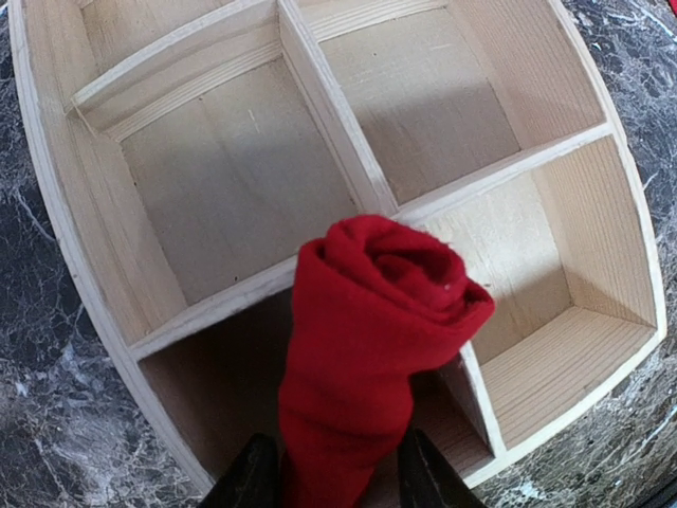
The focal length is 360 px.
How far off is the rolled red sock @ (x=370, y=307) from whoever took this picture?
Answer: Approximately 2.4 inches.
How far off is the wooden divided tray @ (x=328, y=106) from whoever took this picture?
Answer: Approximately 3.7 inches.
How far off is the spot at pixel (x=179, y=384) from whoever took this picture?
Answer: Approximately 3.6 inches.
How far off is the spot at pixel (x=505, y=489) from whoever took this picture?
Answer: Approximately 5.8 inches.
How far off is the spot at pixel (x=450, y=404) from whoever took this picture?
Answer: Approximately 4.5 inches.
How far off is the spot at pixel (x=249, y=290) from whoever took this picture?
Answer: Approximately 3.2 inches.
